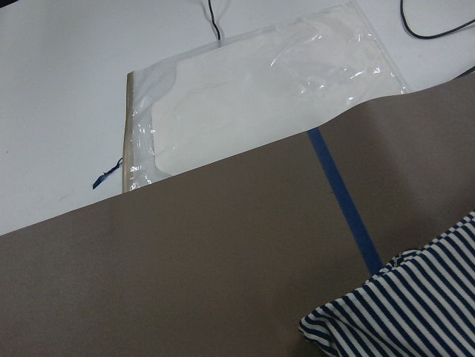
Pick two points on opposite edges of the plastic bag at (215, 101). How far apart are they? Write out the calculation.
Real size: about 37.8 cm
Edges: (125, 132), (380, 45)
Size in the image = sqrt((380 - 125)^2 + (132 - 45)^2) = 269 px
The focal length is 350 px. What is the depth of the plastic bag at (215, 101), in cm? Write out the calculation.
Distance from the camera = focal length * real size / size in the image = 350 * 37.8 / 269 = 49.2 cm
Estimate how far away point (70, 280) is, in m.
0.29
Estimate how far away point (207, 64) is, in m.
0.53
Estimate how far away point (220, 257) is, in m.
0.27
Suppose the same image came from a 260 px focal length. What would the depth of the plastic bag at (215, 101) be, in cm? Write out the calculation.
Distance from the camera = focal length * real size / size in the image = 260 * 37.8 / 269 = 36.5 cm
